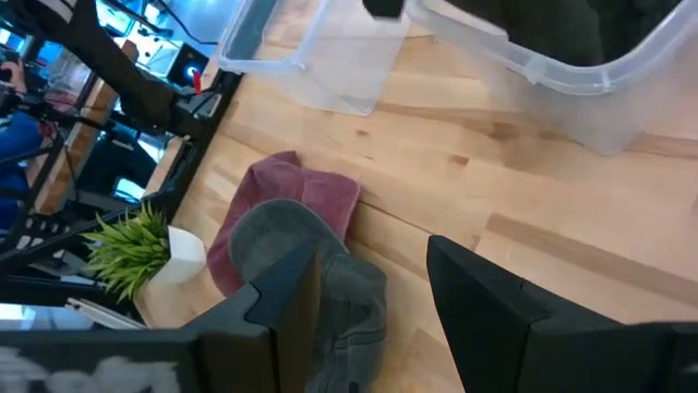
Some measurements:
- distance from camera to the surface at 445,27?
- 9.6 inches
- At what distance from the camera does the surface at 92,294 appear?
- 25.0 inches
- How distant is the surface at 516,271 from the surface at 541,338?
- 11.0 inches
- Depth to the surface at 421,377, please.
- 12.9 inches
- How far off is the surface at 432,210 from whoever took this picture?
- 14.7 inches
